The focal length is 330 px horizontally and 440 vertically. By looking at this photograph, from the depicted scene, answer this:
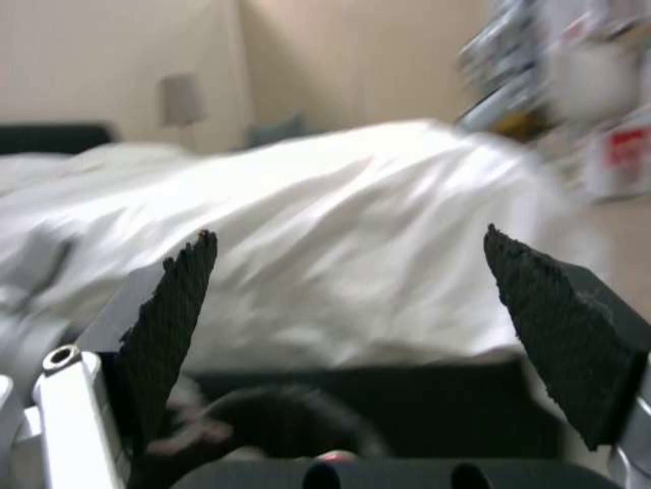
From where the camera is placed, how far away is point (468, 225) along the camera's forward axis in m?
0.377

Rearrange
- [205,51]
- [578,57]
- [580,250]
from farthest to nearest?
[205,51]
[578,57]
[580,250]

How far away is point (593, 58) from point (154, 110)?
2.831 m

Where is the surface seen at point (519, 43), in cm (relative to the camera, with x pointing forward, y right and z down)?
(212.5, 125.6, -97.2)

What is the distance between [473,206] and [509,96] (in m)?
2.138

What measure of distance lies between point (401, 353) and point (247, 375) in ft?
0.778

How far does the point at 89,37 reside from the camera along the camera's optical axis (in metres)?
1.879

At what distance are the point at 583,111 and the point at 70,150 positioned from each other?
3.038m

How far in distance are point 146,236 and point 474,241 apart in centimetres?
46.2

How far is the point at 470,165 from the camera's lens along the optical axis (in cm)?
39.8

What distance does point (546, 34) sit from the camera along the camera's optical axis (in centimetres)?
209.9

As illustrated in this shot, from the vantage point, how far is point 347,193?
0.415m

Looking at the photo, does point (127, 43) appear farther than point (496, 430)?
Yes

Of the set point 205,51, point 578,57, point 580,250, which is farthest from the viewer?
point 205,51

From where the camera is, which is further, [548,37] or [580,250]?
[548,37]

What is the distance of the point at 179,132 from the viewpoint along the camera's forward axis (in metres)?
2.438

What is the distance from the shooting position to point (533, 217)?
0.352 metres

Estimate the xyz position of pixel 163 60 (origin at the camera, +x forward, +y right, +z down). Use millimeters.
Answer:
(2354, -1175, -981)

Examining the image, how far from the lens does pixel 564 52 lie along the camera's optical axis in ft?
6.853

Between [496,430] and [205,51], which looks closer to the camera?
[496,430]

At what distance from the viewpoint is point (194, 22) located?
8.815 feet

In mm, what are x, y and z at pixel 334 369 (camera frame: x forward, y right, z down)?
(458, 11, 133)

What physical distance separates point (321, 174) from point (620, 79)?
8.030 ft
